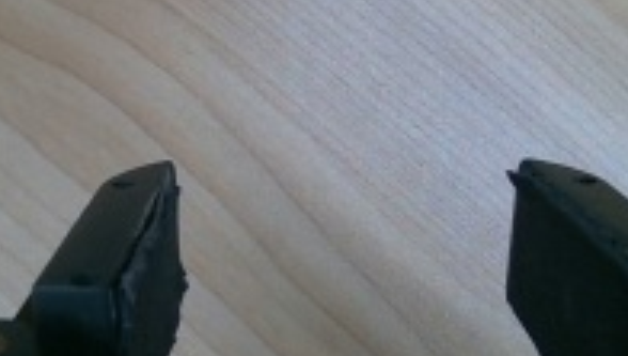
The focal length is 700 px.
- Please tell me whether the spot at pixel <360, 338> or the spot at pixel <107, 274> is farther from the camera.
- the spot at pixel <360, 338>
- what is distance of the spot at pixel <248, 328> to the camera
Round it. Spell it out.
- fifteen centimetres
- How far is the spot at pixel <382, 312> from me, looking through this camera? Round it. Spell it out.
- sixteen centimetres
